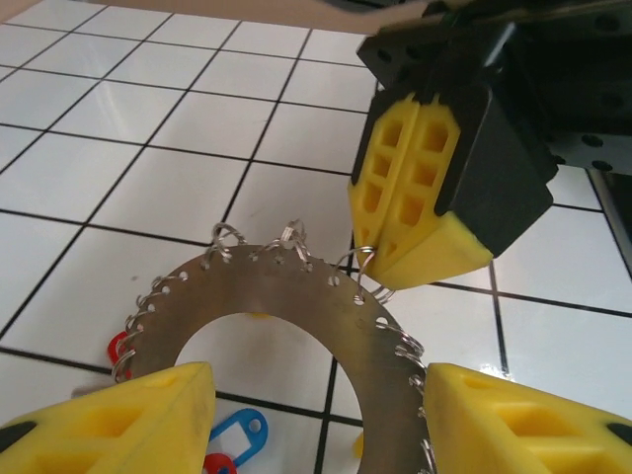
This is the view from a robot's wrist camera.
TCP lateral offset to the blue tag: Left by 1.4in.
the blue tag above/below tool axis (wrist cam): Down by 4.1in.
